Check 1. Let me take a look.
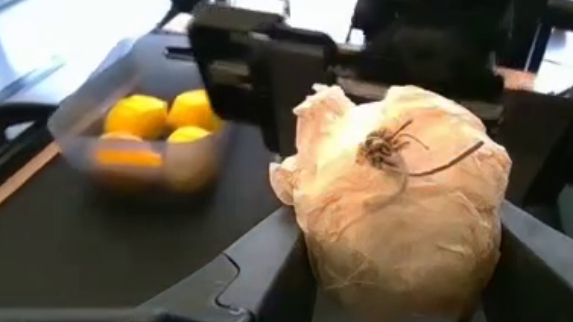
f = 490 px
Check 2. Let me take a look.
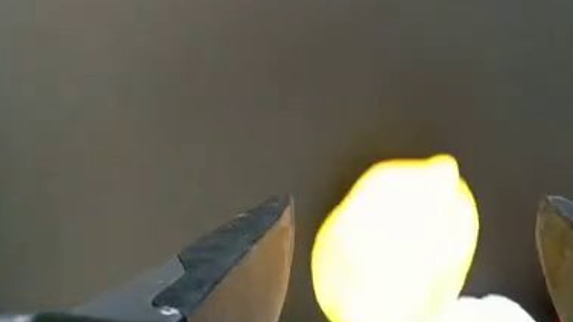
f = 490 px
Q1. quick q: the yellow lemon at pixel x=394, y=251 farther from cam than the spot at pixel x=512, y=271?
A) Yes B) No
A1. B

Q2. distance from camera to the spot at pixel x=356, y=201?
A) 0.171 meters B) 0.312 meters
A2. A

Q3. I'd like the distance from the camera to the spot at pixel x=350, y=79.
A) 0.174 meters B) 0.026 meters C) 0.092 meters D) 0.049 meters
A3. A

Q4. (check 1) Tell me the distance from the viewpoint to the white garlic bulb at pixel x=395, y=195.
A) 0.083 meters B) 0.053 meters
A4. A

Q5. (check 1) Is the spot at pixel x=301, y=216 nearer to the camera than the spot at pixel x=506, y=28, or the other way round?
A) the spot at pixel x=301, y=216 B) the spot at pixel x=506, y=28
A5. A

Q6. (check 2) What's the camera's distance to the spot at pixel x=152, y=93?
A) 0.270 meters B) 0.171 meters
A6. B

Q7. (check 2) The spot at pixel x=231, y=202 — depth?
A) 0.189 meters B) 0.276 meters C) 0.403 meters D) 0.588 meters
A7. A

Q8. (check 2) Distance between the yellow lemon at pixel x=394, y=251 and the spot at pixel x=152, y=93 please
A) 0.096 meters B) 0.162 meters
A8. A

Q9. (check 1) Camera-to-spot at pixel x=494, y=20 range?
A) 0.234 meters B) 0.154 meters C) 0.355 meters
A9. B

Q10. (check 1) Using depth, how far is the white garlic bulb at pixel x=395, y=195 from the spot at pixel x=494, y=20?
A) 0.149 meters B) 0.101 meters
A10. B

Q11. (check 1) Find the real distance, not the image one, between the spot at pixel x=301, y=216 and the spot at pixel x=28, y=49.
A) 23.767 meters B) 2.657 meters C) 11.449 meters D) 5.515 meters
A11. B

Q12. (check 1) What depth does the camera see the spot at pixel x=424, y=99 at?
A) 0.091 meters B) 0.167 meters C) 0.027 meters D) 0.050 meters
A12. A

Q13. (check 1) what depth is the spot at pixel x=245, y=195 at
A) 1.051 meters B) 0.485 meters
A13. B

